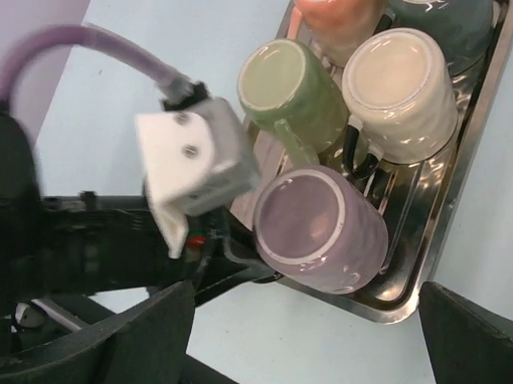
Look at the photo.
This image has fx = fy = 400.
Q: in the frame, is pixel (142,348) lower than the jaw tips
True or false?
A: True
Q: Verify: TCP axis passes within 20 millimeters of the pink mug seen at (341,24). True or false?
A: False
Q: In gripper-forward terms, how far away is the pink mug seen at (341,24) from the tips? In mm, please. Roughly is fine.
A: 301
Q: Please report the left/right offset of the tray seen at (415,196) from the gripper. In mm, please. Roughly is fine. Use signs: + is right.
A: 100
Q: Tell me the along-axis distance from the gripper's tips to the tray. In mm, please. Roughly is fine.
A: 183
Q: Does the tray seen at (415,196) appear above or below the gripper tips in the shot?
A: Above
